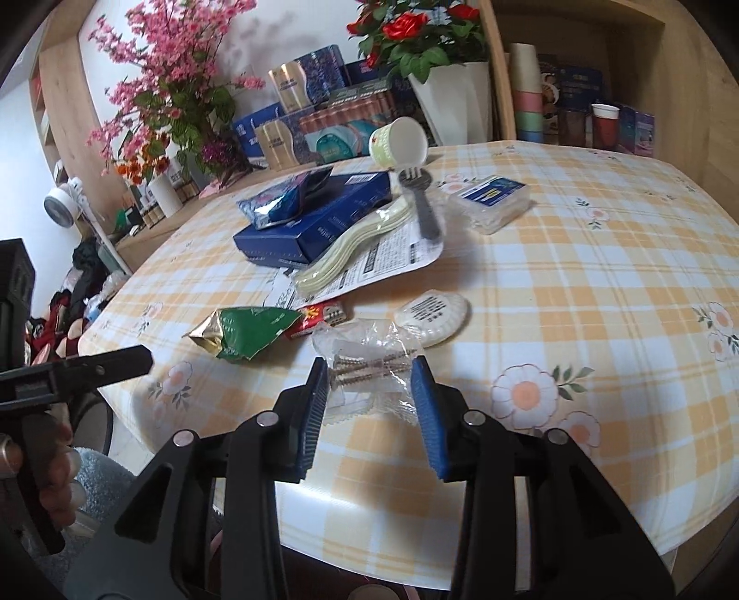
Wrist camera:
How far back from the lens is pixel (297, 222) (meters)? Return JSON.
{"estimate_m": 0.246}

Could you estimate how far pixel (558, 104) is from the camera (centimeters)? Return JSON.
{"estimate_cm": 48.2}

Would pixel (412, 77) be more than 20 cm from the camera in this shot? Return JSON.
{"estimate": true}

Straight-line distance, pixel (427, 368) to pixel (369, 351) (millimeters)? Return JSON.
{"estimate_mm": 30}

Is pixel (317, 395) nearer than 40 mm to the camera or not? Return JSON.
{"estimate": false}

